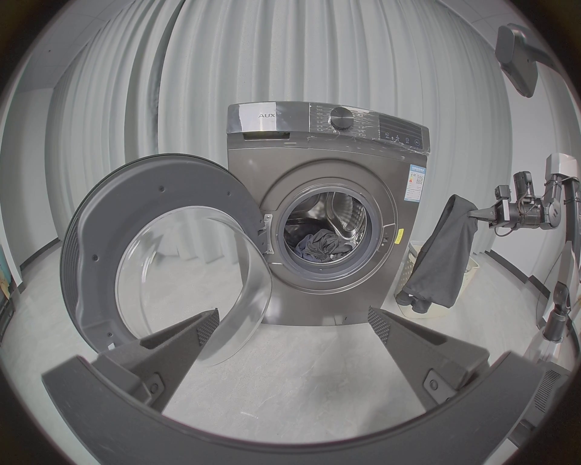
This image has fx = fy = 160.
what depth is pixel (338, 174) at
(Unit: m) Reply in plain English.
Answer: Depth: 0.41 m.
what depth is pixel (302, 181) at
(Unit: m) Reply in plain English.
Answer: Depth: 0.42 m.
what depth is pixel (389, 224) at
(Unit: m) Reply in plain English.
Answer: Depth: 0.46 m.
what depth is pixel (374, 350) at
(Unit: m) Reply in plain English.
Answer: Depth: 0.53 m.
